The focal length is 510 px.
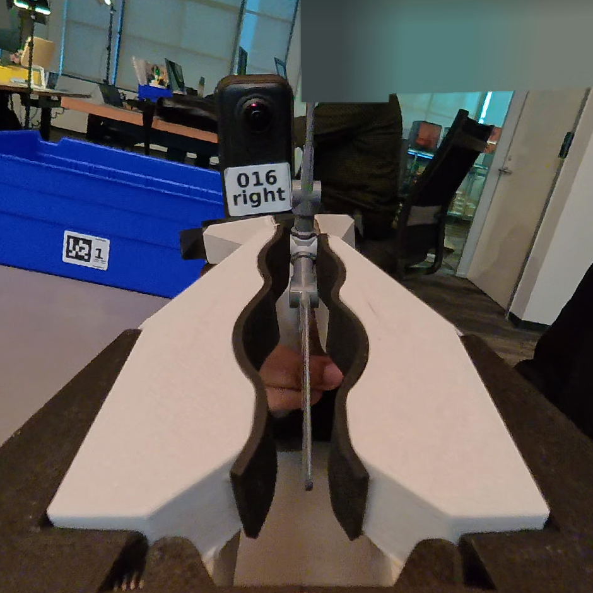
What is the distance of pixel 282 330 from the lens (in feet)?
0.79

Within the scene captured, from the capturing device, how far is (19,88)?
339.2cm

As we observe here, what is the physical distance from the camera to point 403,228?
1.86 m

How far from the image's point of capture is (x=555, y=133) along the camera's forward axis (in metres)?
3.21

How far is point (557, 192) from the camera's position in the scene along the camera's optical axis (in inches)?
115.86

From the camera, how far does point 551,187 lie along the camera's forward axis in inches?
123.65

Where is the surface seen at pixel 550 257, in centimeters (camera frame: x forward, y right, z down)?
(295.7, 151.2, -24.5)

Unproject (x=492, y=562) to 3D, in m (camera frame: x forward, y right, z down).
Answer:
(0.060, 0.023, 0.031)

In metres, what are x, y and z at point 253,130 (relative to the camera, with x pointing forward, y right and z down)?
(0.290, -0.024, -0.097)

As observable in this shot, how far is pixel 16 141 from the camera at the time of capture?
1.886 ft

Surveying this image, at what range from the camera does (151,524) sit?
6.5 cm

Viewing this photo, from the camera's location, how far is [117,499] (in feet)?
0.22
